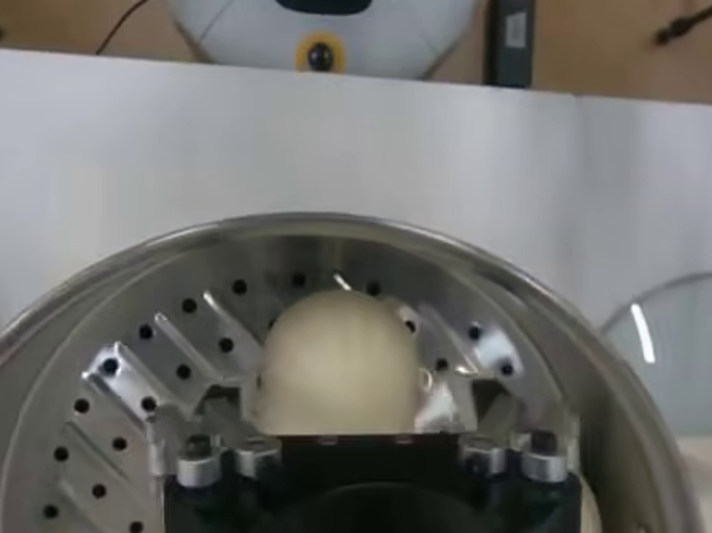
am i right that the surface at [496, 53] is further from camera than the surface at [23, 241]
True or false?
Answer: True.
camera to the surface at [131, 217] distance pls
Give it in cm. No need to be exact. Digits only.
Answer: 37
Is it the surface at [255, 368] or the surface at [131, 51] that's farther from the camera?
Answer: surface at [131, 51]
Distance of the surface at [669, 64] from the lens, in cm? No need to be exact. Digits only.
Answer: 125
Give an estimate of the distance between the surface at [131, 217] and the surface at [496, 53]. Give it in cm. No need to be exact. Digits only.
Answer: 96
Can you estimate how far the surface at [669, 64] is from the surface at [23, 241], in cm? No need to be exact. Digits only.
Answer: 138
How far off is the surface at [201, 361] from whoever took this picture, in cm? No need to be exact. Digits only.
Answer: 24
